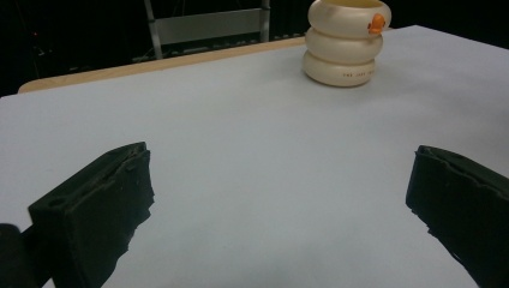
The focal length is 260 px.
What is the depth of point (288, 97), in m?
0.332
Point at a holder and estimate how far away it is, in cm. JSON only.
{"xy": [347, 42], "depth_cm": 31.8}
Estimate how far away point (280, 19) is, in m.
2.287
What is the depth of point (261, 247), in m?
0.173
